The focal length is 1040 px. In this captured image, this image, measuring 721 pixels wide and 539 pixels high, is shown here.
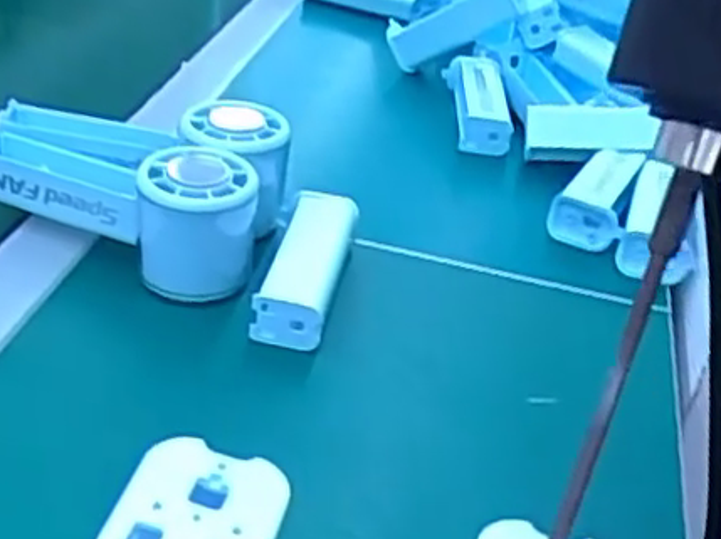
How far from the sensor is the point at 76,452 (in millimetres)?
434

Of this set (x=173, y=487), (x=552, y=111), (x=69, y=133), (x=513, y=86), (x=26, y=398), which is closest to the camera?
(x=173, y=487)

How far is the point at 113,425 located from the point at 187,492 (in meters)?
0.287

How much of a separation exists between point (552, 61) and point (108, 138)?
14.27 inches

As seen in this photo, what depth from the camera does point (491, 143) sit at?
2.271 ft

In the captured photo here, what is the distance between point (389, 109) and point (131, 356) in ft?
1.141

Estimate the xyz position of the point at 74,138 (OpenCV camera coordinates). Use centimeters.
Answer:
(-15.2, -7.0, 54.9)

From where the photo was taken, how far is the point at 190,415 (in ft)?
1.516

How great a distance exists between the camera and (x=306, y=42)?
90.2cm

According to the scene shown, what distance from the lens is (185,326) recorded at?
50.0cm

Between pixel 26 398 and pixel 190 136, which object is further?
pixel 190 136

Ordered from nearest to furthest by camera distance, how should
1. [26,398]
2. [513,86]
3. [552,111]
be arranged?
[26,398] → [552,111] → [513,86]

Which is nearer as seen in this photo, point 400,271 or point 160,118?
point 400,271

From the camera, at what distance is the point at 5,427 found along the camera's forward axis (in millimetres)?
424

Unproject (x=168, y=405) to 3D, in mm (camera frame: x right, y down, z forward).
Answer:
(-85, 61, 463)

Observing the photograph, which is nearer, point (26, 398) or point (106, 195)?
point (26, 398)

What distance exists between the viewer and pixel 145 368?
475 millimetres

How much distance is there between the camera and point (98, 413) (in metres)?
0.449

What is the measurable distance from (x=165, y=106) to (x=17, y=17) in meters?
0.923

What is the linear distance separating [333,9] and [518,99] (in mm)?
248

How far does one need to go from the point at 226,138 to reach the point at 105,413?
0.155 m

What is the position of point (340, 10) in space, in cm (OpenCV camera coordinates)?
(-1.8, -23.4, 93.6)

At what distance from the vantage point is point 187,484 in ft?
0.575
